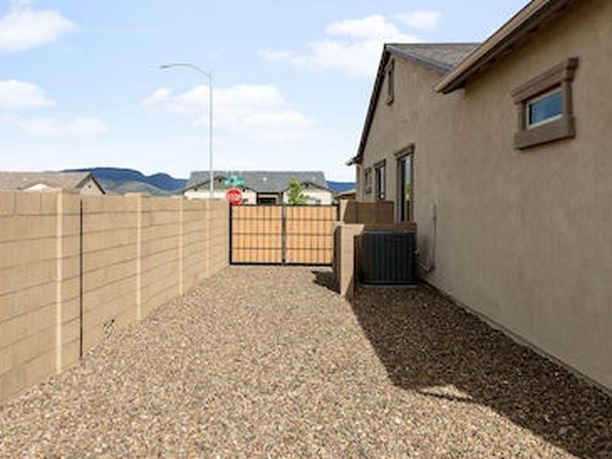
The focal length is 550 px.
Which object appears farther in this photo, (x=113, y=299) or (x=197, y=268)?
(x=197, y=268)

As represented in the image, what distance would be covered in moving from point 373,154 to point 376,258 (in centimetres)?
887

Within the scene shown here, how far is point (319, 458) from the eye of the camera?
4.07m

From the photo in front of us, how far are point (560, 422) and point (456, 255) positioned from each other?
210 inches

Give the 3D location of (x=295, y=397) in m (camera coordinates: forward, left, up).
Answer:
(5.35, 0.11, -1.59)

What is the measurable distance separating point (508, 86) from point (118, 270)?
5.93 metres

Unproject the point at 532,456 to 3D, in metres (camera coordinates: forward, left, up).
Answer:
(4.21, -1.60, -1.61)

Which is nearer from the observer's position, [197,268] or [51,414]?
[51,414]

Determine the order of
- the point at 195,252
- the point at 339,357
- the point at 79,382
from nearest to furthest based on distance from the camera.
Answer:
the point at 79,382
the point at 339,357
the point at 195,252

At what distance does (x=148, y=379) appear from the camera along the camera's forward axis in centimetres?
575

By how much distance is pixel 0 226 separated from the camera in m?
4.62

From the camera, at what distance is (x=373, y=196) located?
2023 cm

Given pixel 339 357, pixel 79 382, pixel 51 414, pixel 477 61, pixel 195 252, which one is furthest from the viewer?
pixel 195 252

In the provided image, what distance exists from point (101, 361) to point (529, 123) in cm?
604

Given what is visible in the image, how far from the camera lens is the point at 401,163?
15.2 meters

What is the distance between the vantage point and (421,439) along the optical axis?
4441mm

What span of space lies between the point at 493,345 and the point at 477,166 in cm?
301

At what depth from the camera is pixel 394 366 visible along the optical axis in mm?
6462

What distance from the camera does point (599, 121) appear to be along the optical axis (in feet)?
17.9

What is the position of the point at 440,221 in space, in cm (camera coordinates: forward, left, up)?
(1107, -257, 16)

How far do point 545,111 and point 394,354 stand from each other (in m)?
3.43

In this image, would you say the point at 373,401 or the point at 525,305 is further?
the point at 525,305

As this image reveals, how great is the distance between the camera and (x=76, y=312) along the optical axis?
20.3ft
